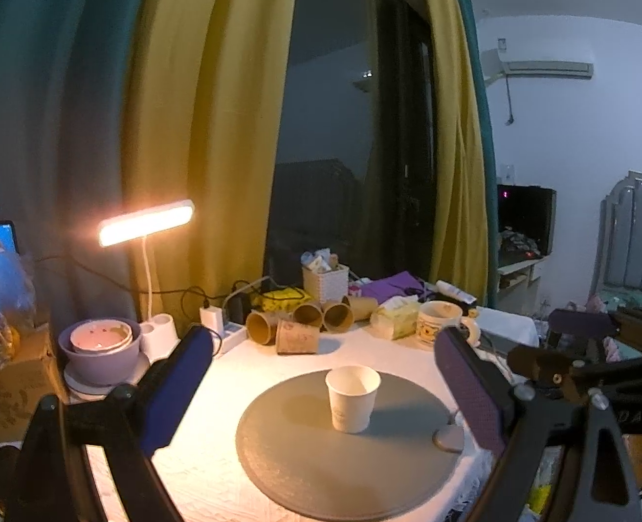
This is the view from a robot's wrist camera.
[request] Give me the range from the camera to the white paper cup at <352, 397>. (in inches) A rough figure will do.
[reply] 13 in
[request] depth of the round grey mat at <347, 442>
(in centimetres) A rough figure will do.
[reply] 35 cm
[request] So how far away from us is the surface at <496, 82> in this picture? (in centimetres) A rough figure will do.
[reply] 181 cm
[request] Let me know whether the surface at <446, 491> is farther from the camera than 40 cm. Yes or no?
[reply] No
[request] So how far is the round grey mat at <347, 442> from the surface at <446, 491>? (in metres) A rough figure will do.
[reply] 0.15 m
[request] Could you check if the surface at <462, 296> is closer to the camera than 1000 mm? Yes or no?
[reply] Yes
